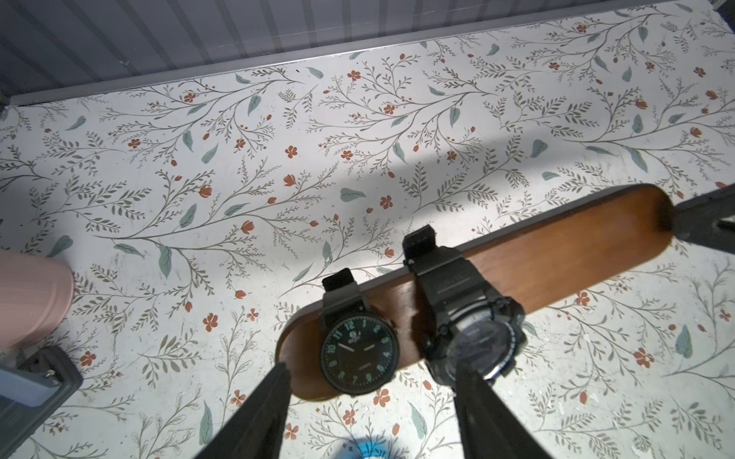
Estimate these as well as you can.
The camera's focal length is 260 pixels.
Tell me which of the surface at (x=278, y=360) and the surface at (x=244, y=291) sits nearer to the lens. the surface at (x=278, y=360)
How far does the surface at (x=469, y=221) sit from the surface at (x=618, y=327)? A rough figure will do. 185 mm
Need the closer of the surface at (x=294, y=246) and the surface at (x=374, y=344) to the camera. the surface at (x=374, y=344)
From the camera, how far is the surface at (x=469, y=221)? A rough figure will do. 311 mm
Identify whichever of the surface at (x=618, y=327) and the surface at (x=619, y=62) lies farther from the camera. the surface at (x=619, y=62)
